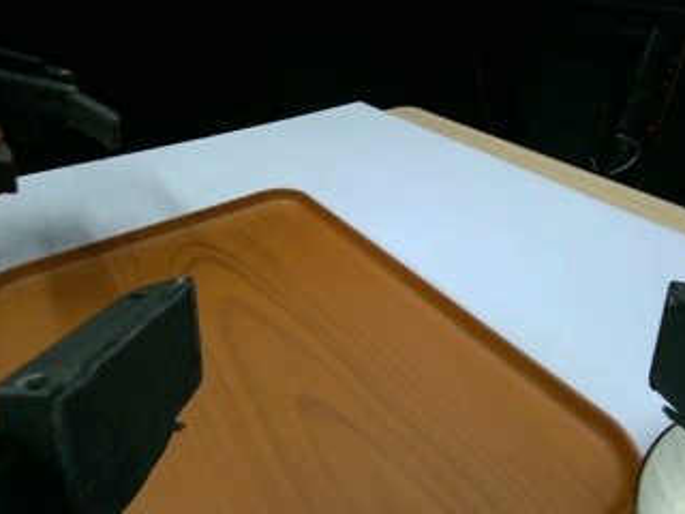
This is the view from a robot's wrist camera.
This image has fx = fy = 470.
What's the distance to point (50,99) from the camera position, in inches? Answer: roughly 13.3 in
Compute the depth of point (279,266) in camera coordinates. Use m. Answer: roughly 0.371 m
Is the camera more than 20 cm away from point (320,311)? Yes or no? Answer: yes
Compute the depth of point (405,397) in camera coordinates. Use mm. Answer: roughly 259 mm
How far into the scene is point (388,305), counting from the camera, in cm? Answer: roughly 32.4 cm
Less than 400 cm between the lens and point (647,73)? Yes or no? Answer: yes
